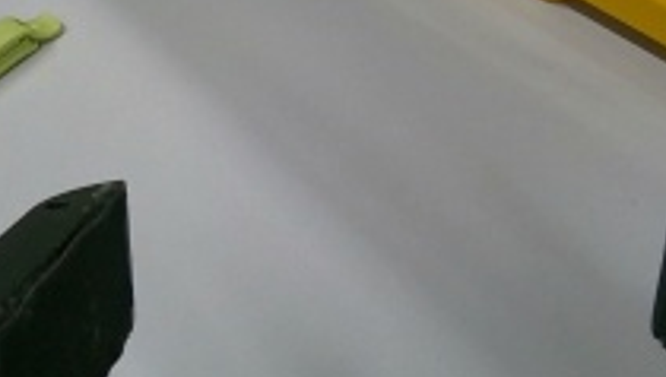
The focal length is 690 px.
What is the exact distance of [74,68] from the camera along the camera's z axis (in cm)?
24.6

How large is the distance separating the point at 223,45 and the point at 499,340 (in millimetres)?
140

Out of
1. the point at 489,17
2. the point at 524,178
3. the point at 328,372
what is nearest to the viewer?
the point at 328,372

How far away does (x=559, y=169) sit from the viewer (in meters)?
0.21

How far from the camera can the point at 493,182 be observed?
8.18 inches

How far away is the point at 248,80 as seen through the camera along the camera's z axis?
0.24m

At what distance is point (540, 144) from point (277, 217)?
3.32 inches

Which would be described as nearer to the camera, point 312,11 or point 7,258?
point 7,258

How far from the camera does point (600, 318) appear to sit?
18.1cm

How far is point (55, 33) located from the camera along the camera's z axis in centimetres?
25.3

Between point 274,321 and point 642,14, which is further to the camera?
point 642,14

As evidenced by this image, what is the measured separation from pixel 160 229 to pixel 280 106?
2.28 inches

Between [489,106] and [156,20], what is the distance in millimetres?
127

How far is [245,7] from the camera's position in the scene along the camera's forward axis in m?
0.26

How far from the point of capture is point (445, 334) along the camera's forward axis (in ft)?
0.60

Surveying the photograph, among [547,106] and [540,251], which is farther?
[547,106]

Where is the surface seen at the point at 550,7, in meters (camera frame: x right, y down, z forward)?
(0.079, -0.066, 0.249)

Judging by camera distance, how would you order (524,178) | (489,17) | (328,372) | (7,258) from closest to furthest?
(7,258) → (328,372) → (524,178) → (489,17)

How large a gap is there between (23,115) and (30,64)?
2.5 centimetres

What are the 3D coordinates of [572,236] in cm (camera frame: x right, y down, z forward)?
(6.8, 1.3, 19.6)

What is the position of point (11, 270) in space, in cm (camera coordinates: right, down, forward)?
(-3.4, 0.9, 7.2)

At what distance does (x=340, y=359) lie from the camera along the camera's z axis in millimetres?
179

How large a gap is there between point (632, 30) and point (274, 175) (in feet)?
0.45
